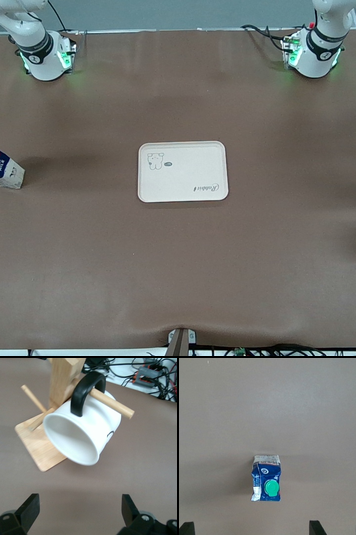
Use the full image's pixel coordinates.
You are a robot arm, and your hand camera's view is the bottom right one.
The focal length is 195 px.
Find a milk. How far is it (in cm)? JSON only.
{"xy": [266, 485], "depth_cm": 42.2}
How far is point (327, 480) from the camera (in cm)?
62.8
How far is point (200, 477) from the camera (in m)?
0.63
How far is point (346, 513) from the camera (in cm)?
64.6
